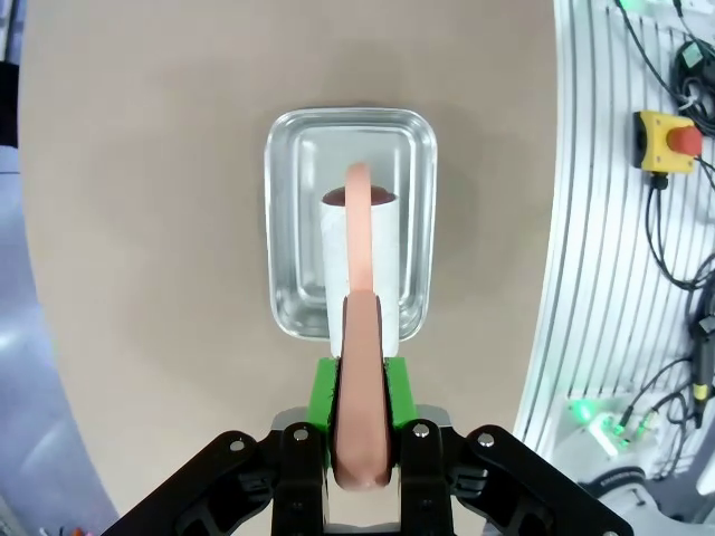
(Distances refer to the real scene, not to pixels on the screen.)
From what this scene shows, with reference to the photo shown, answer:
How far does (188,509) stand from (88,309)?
1.434ft

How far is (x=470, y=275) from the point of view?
1.209ft

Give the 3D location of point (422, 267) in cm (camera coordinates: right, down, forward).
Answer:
(5.4, -0.6, 32.9)

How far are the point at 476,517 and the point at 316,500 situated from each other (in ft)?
1.663

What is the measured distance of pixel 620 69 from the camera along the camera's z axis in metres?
0.420

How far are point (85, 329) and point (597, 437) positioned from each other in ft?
2.455

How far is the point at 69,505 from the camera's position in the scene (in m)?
1.888

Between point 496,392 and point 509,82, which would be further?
point 496,392

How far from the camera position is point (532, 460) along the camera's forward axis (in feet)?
0.297

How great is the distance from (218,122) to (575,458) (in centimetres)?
67.5

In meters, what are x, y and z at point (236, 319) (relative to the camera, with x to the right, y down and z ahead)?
(-0.122, 0.046, 0.399)

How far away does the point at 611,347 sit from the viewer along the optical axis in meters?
0.537

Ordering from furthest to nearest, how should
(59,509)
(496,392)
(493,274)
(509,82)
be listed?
1. (59,509)
2. (496,392)
3. (493,274)
4. (509,82)

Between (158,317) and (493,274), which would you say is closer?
(493,274)

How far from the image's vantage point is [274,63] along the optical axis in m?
0.323

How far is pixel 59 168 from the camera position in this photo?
36.2 centimetres

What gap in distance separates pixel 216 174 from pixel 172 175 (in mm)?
48

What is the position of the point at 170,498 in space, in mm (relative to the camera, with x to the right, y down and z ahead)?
(-43, 52, 78)

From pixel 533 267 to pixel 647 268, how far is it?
29.6 cm

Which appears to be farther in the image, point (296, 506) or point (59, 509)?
point (59, 509)

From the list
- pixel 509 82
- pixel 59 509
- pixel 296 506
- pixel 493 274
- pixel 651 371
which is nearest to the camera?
pixel 296 506

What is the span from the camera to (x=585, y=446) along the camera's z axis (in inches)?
21.04

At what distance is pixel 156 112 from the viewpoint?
34.1 cm
